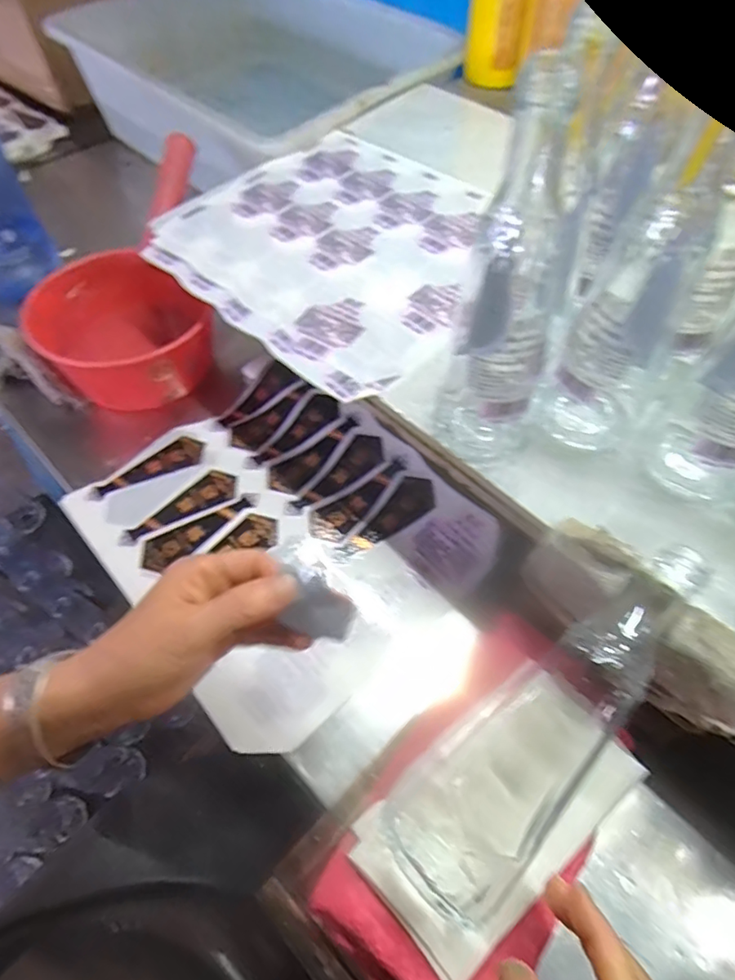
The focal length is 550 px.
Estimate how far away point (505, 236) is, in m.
0.27
